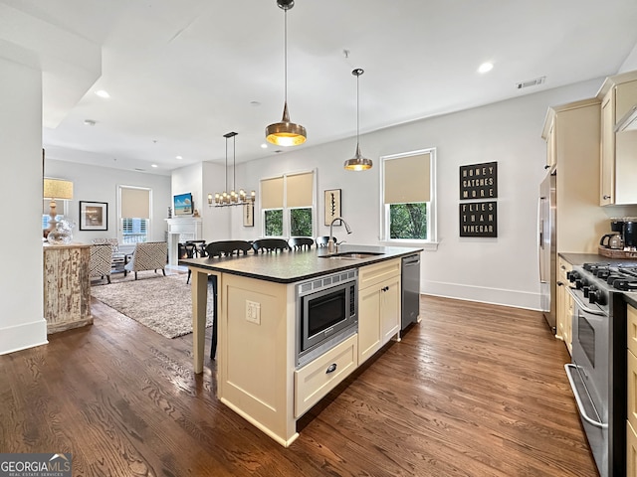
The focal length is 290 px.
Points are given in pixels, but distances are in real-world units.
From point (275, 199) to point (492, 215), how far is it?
4988 millimetres

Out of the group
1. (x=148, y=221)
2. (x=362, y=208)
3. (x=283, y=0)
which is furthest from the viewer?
(x=148, y=221)

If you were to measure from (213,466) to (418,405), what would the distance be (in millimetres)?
1291

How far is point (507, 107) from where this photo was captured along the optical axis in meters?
4.24

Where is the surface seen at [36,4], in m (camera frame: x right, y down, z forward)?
(-2.25, -1.87, 2.32)

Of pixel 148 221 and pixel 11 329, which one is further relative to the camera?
pixel 148 221

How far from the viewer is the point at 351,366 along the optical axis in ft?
7.14

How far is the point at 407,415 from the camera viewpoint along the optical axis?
6.05ft

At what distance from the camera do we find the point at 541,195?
346 cm

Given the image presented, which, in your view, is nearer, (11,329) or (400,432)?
(400,432)

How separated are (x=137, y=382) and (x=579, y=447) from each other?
2.84 m

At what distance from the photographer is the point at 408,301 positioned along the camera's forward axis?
3232 millimetres

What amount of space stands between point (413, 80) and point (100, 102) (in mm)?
4530

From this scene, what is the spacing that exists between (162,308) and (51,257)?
1.42 meters

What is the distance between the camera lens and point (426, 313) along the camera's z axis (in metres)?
4.00

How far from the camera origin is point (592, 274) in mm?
1715

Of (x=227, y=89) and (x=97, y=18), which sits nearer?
(x=97, y=18)

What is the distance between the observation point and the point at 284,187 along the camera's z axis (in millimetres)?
7383

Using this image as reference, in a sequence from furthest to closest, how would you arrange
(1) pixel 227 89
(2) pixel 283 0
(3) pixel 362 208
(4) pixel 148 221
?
(4) pixel 148 221 > (3) pixel 362 208 > (1) pixel 227 89 > (2) pixel 283 0

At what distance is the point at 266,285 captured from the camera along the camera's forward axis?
5.45ft

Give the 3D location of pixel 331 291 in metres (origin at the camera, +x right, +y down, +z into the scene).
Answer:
(0.09, 0.35, 1.93)

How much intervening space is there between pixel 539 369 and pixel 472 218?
2629mm

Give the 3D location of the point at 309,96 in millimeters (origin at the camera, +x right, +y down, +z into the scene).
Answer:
(-135, -2026, 4156)
